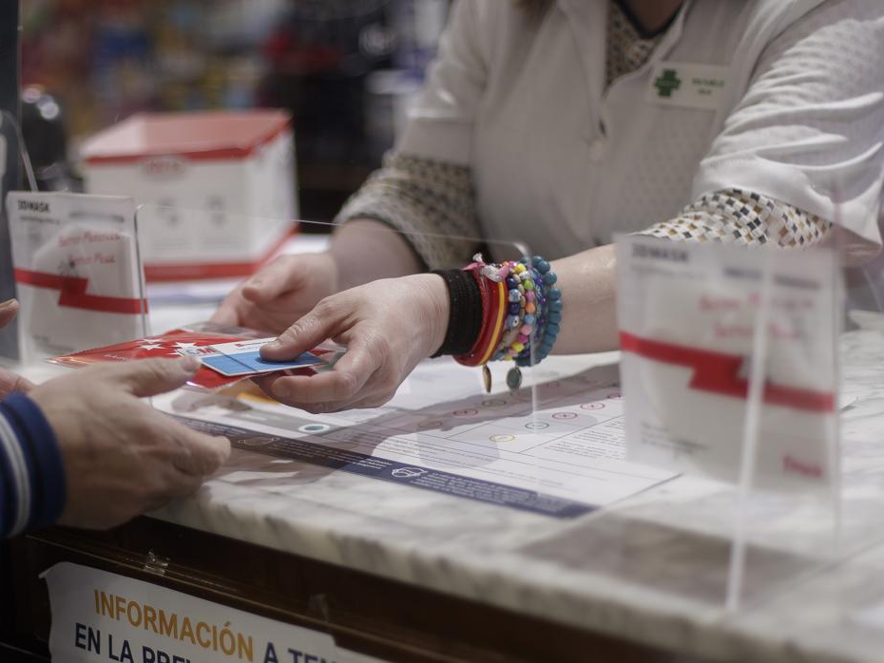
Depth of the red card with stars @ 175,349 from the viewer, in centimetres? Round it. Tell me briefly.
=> 107 cm or so.
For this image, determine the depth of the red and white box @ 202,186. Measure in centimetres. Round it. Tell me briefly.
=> 162 cm, roughly.
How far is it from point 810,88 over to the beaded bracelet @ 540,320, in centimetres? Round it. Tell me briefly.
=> 23 cm or so.
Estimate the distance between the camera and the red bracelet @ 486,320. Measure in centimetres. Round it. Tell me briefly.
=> Depth: 110 cm.
